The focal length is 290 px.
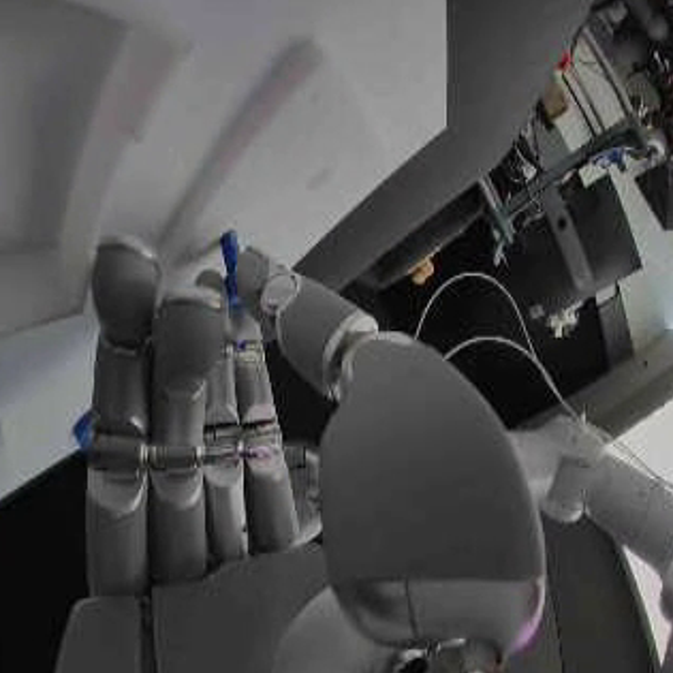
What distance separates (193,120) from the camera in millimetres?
66

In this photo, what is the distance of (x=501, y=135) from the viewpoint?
319 millimetres

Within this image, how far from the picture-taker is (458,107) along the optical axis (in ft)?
0.596

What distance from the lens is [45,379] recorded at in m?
0.096

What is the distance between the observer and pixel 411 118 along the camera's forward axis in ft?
0.498

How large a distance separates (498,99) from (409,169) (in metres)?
0.099

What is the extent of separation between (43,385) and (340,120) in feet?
0.589

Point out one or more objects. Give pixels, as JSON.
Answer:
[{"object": "thin blue pin", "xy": [229, 263]}]

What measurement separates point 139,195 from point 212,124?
0.028 metres

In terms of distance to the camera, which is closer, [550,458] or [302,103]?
[302,103]

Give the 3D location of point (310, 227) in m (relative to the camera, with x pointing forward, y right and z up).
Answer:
(0.201, -0.017, 0.063)

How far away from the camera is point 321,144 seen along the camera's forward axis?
0.119 meters

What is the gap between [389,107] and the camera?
5.03 inches

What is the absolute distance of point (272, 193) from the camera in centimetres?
12.6

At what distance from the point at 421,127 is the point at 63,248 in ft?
0.652

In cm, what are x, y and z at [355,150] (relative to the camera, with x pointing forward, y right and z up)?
(14.6, 1.2, 8.1)

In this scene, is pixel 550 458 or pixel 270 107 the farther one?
pixel 550 458

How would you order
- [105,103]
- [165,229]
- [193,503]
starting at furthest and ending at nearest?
[165,229], [193,503], [105,103]
